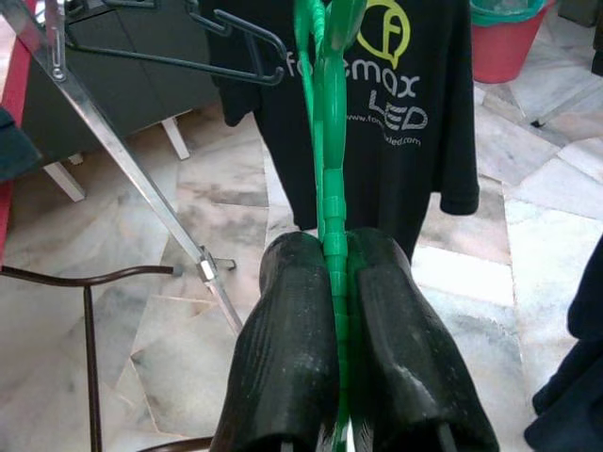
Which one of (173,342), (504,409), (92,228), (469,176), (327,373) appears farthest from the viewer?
(92,228)

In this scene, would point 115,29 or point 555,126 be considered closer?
point 115,29

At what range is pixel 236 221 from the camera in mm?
1121

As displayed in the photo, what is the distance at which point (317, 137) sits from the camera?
3.77 inches

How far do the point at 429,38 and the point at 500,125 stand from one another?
97.7cm

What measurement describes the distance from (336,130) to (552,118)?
133.1 cm

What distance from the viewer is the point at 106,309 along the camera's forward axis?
0.980 m

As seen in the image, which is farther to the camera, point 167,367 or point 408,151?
point 167,367

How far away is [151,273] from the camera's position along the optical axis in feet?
3.397

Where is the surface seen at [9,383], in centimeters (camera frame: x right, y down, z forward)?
(-68.6, 36.8, 87.9)

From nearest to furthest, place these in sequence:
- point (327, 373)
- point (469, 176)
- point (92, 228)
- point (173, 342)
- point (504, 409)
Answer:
point (327, 373)
point (469, 176)
point (504, 409)
point (173, 342)
point (92, 228)

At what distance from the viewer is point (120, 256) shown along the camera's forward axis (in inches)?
42.88

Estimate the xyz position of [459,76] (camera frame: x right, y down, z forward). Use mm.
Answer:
(171, -165, 422)

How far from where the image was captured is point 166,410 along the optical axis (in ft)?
2.625

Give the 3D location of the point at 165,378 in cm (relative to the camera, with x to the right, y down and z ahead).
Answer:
(-31.3, 34.2, 84.4)

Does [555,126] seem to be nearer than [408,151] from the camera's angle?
No

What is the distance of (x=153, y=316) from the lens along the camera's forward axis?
948 mm

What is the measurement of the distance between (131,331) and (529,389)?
0.886 m

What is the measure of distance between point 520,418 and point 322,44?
841 mm

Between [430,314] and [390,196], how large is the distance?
515mm

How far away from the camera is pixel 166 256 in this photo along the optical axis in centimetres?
107.0

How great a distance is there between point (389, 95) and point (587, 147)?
3.221 feet

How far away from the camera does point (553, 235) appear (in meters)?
0.943
